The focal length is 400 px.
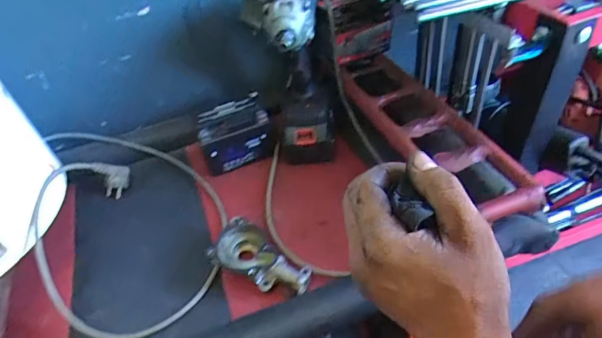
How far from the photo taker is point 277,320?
416 mm

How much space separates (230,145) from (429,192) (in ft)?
1.355

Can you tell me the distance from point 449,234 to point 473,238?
0.041 ft

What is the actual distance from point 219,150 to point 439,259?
0.436 m

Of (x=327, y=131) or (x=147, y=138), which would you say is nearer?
(x=327, y=131)

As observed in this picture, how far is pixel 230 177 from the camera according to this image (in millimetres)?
620

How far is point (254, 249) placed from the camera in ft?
1.647

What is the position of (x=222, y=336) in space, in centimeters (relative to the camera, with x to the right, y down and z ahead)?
(-8.1, 17.1, 40.8)

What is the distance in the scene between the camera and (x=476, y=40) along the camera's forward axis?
51.5cm

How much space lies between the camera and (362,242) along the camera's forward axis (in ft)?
0.773

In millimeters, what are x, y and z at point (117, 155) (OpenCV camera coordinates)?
(-306, -22, 664)

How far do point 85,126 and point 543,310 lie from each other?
2.204ft

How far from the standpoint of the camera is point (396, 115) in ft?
2.000

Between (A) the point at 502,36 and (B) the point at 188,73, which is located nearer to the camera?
(A) the point at 502,36

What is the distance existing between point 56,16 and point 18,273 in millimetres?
349

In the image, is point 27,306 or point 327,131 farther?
point 327,131

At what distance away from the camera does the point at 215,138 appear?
58.9 centimetres

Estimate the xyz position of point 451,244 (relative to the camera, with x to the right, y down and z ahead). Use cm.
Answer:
(8.5, 4.3, 22.4)

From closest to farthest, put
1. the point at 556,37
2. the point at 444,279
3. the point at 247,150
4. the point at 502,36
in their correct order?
1. the point at 444,279
2. the point at 556,37
3. the point at 502,36
4. the point at 247,150

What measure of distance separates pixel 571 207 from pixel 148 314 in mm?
786

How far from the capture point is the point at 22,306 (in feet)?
1.516

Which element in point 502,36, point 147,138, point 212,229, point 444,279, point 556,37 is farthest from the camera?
point 147,138

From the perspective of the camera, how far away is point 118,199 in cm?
61.6
